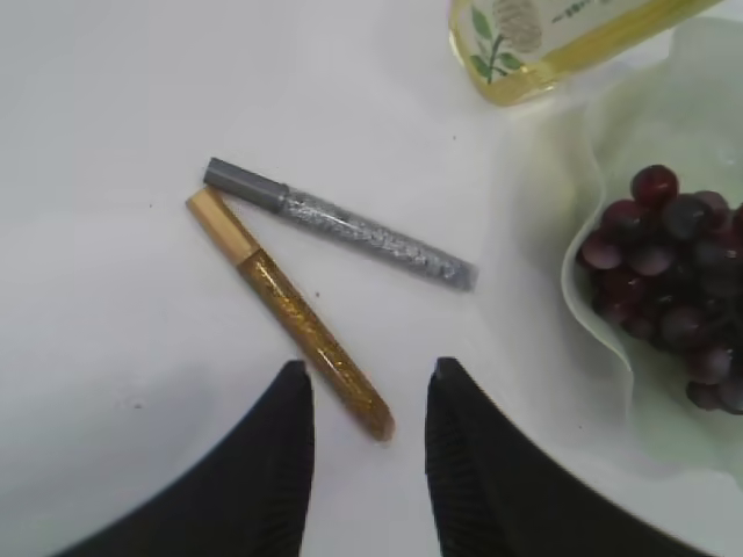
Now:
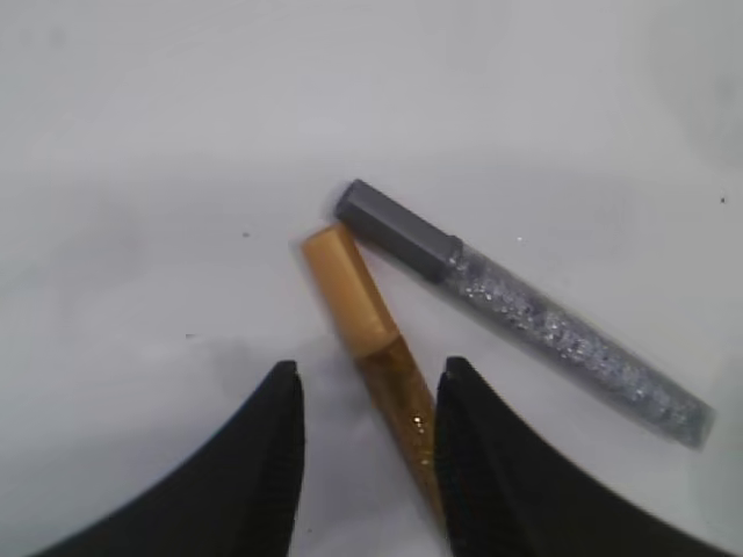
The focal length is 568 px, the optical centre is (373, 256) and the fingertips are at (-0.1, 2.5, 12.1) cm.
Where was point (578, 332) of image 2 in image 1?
[373, 228]
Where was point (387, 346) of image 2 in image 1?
[253, 255]
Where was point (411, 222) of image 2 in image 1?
[252, 178]
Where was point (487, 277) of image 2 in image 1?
[307, 204]
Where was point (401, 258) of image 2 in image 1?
[250, 201]
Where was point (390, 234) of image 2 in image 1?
[240, 186]
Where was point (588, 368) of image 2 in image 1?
[384, 249]
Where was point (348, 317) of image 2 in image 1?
[225, 241]
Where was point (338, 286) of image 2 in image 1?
[214, 222]
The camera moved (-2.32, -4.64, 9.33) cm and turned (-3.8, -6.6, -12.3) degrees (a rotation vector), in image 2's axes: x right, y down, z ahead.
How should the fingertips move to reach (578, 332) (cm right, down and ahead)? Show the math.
Same point in image 1: (373, 228)
Lens distortion: small
With the camera's turn undone = (373, 228) rotated by (3.8, 6.6, 12.3) degrees = (449, 198)
Parallax in y = 198 - 332 = -134 px
Pixels from centre = 198 - 256 = -58 px
Depth = (focal length × move down - pixels from centre × move ahead) / parallax = (568 × (-4.64) - (-58) × 9.33) / (-134) = (-2635.52 - (-541.14)) / (-134) = -2094.38 / (-134) = 15.6 cm
Right of the camera = (x - centre x) × depth / focal length = (578 - 373) × 15.6 / 568 = 5.6 cm
Down from the camera = (y - centre y) × depth / focal length = (332 - 256) × 15.6 / 568 = 2.1 cm
From the fingertips = (right, down, depth) - fingertips = (5.6, 2.1, 15.6) - (-0.1, 2.5, 12.1) = (5.7, -0.4, 3.5) cm
Between the fingers? no
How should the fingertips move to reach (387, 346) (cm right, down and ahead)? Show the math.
Same point in image 1: (253, 255)
Lens distortion: small
With the camera's turn undone = (253, 255) rotated by (3.8, 6.6, 12.3) degrees = (326, 200)
Parallax in y = 200 - 346 = -146 px
Pixels from centre = 200 - 256 = -56 px
Depth = (focal length × move down - pixels from centre × move ahead) / parallax = (568 × (-4.64) - (-56) × 9.33) / (-146) = (-2635.52 - (-522.48)) / (-146) = -2113.04 / (-146) = 14.5 cm
Right of the camera = (x - centre x) × depth / focal length = (387 - 373) × 14.5 / 568 = 0.4 cm
Down from the camera = (y - centre y) × depth / focal length = (346 - 256) × 14.5 / 568 = 2.3 cm
From the fingertips = (right, down, depth) - fingertips = (0.4, 2.3, 14.5) - (-0.1, 2.5, 12.1) = (0.5, -0.2, 2.4) cm
Between the fingers? no
